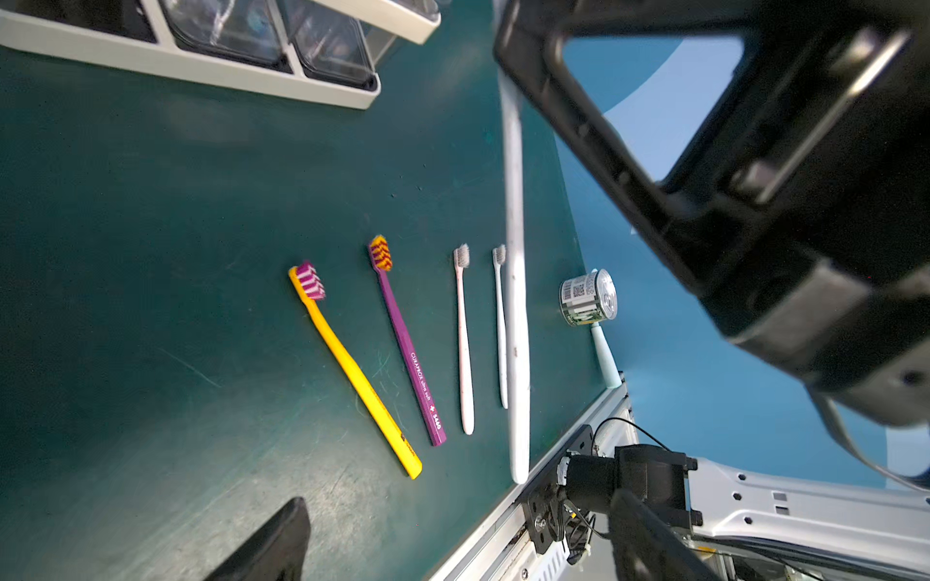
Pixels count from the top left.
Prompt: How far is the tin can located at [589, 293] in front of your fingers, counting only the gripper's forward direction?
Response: 38.0 centimetres.

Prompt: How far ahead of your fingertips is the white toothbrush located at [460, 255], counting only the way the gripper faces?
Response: 27.1 centimetres.

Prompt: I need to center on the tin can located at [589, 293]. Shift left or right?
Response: Right.

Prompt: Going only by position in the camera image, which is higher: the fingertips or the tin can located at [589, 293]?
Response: The tin can located at [589, 293].

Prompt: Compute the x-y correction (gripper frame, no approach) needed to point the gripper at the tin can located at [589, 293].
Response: 19.4 centimetres right, then 10.2 centimetres down.

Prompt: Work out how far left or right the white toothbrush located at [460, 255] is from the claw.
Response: 0.2 centimetres right.

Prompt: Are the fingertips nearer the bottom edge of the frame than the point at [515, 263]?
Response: Yes.

